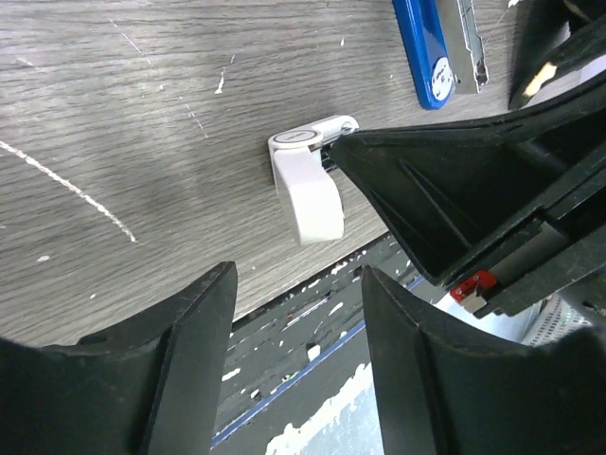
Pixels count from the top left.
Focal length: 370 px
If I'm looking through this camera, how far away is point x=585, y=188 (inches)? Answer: 4.4in
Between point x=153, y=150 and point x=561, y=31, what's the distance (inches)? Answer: 19.3in
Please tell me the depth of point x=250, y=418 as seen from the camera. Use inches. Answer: 8.7in
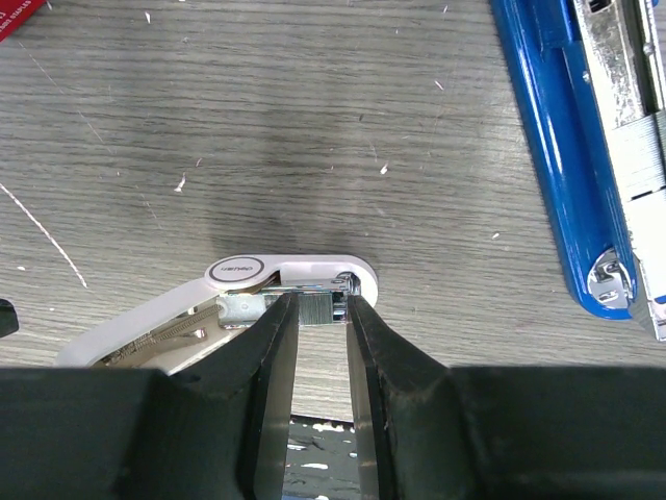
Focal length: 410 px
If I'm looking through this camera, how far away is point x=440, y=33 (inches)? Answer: 5.1in
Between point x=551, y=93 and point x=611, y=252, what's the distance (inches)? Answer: 2.4in
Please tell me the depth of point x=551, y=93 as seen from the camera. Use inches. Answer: 4.9in
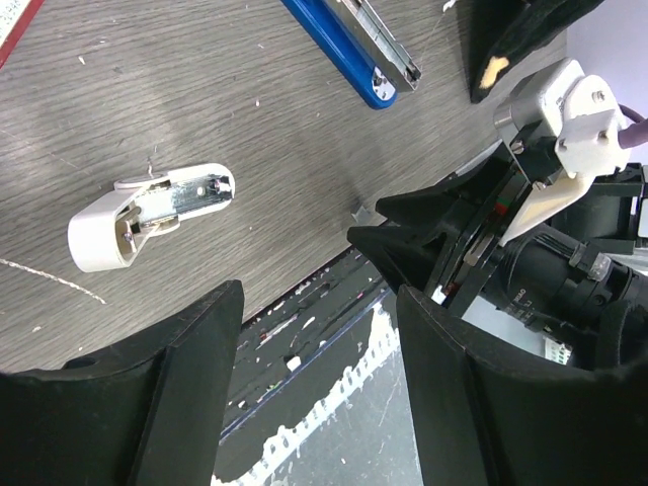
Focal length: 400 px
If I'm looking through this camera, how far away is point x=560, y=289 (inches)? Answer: 8.2in
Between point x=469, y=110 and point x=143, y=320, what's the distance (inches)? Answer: 14.2in
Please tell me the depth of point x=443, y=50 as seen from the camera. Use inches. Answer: 14.1in
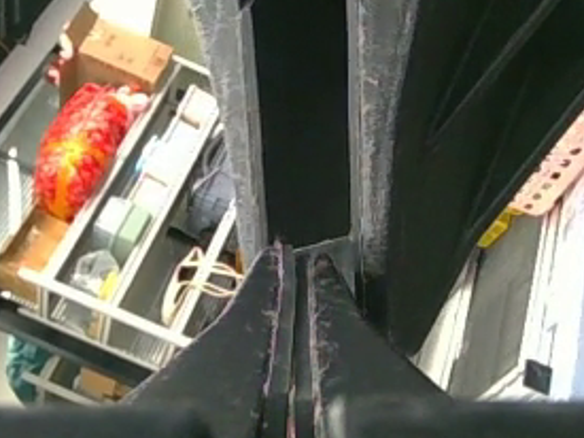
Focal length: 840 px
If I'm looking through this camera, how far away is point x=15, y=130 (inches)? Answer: 150.1in
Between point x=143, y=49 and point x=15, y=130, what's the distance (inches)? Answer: 28.0in
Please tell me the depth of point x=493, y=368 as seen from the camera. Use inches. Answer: 36.8in
